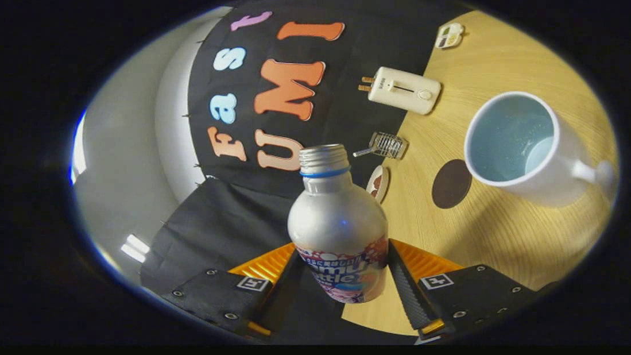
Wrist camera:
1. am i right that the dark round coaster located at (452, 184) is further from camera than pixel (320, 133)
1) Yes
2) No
2
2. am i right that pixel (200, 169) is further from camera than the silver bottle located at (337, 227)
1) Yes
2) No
1
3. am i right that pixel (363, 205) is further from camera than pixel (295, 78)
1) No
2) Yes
1
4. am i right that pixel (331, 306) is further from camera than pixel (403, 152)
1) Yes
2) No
1
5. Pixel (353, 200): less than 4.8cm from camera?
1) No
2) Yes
1
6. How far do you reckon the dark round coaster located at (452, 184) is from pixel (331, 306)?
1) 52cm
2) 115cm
2
